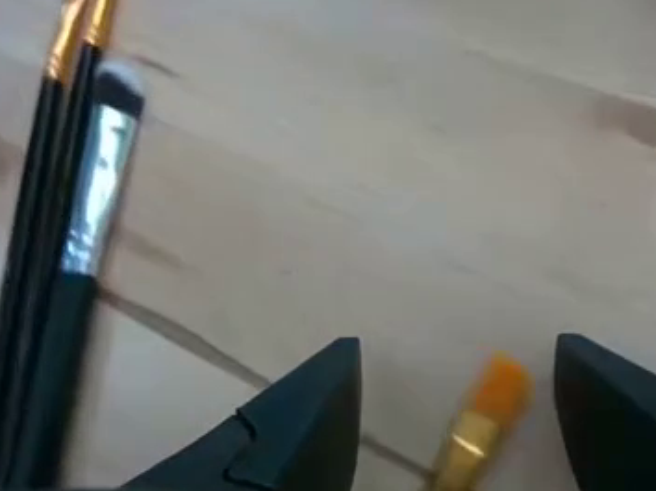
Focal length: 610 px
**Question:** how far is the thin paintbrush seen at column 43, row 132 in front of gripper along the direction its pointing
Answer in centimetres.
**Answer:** 5.1cm

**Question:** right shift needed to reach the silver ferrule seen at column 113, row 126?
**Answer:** nope

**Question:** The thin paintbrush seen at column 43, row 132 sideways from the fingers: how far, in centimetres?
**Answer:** left 10.0cm

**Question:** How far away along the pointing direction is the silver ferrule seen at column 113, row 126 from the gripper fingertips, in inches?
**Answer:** 1.9in

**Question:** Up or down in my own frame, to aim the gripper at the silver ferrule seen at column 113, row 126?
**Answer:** up

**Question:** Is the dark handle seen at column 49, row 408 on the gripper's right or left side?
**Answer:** left

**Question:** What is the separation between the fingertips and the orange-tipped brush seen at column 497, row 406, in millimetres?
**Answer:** 9mm

